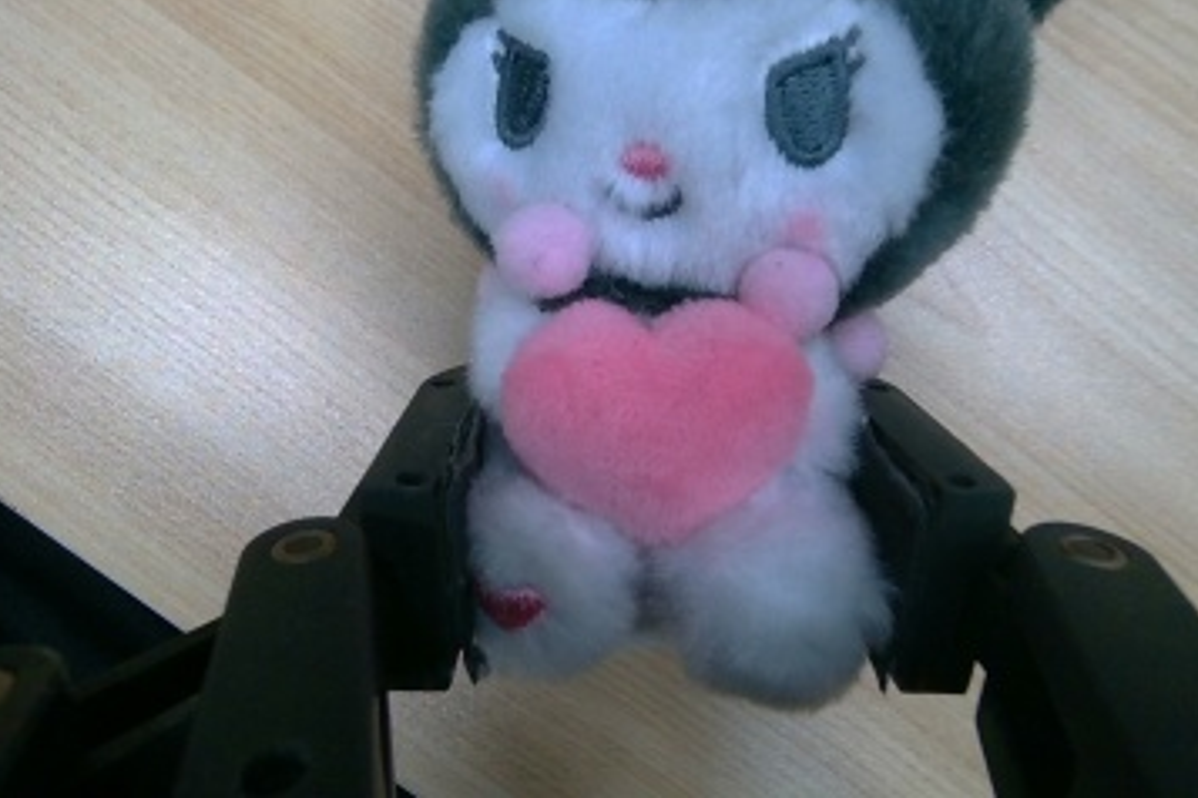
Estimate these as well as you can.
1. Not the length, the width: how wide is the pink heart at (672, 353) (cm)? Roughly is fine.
About 3 cm.
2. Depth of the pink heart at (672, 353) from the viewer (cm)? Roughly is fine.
That's 6 cm.
